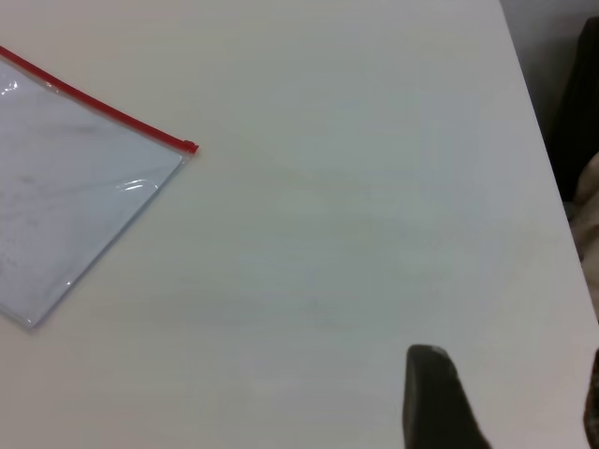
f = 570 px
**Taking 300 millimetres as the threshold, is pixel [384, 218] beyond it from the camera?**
yep

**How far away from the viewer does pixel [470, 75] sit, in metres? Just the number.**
0.662

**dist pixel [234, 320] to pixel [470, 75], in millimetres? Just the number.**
398

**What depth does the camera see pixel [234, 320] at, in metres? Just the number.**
0.498

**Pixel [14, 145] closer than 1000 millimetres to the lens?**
yep

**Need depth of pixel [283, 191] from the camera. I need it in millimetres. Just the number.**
570

